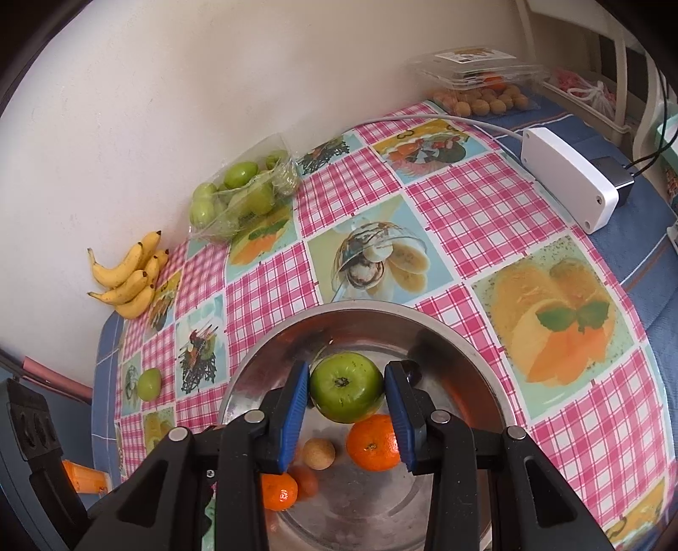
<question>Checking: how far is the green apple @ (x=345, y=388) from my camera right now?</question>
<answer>approximately 0.104 metres</answer>
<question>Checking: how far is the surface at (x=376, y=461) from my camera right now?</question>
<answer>approximately 0.136 metres</answer>
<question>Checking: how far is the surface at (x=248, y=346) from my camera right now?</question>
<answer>approximately 0.261 metres</answer>
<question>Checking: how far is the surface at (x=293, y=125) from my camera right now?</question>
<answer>approximately 0.343 metres</answer>
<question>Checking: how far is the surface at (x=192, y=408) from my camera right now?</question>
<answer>approximately 0.261 metres</answer>
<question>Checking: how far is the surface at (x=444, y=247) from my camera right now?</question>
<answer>approximately 0.212 metres</answer>
